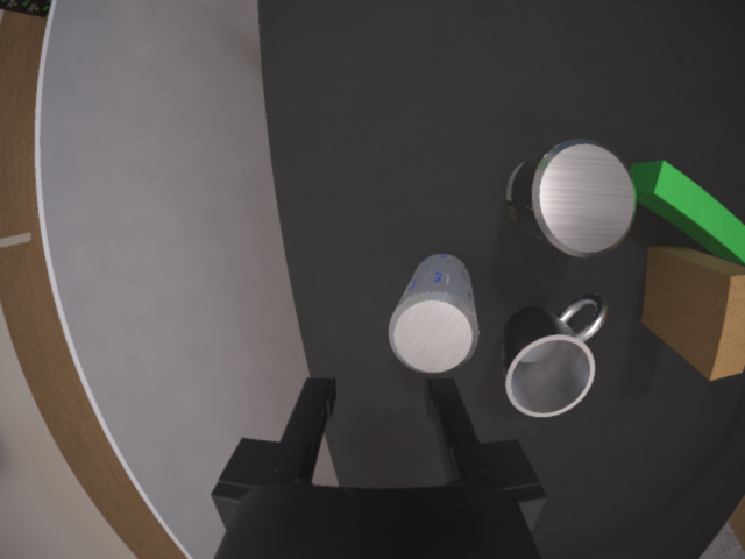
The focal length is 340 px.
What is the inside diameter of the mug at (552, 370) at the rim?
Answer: 66 millimeters.
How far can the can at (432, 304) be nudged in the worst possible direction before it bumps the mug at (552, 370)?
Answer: 43 millimeters.
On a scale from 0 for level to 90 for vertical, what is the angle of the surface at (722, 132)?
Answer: 0°.
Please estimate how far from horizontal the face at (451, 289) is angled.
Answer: 89°.
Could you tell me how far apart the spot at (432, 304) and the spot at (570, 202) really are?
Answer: 104 millimeters.
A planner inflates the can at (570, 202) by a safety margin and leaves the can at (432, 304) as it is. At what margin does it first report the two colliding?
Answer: 61 millimeters.
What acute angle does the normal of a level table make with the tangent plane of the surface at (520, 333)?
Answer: 3°.
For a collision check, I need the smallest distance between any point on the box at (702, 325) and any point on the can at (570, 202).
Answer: 87 millimeters.
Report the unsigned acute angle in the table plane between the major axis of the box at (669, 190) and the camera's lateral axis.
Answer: 19°.
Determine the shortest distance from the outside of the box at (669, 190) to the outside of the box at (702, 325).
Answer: 16 millimeters.
